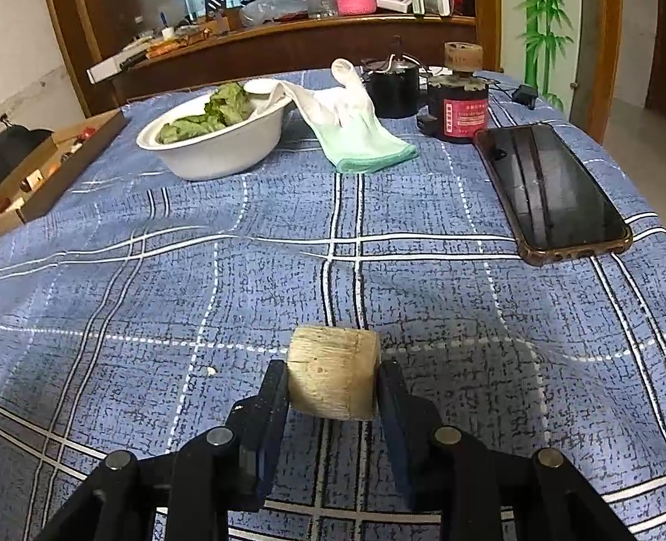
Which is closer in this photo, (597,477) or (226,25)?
(597,477)

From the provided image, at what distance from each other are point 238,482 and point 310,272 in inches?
4.44

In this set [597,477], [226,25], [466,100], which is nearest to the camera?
[597,477]

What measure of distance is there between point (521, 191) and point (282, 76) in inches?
16.29

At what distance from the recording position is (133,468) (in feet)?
0.202

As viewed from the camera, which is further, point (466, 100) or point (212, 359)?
point (466, 100)

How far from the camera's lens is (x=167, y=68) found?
28.54 inches

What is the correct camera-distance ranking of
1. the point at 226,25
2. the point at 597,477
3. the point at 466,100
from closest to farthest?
1. the point at 597,477
2. the point at 466,100
3. the point at 226,25

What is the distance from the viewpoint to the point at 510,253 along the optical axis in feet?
0.580

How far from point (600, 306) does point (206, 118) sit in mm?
321

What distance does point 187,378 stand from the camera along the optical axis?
0.147 meters

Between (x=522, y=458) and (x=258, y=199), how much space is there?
0.221 meters

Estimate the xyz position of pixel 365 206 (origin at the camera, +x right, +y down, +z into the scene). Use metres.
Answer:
(0.021, -0.042, 0.221)

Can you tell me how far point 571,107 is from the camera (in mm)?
595

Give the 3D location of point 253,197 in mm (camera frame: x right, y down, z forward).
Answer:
(-57, -53, 240)

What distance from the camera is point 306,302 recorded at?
16.4 cm

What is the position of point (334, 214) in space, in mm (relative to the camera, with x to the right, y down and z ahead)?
(1, -36, 218)

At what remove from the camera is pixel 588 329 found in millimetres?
132

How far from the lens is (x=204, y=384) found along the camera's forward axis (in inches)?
5.65

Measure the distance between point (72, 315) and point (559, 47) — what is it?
91.5 centimetres

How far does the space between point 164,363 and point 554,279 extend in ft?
0.686

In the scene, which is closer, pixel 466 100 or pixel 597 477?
pixel 597 477

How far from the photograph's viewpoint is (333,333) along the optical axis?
4.62 inches
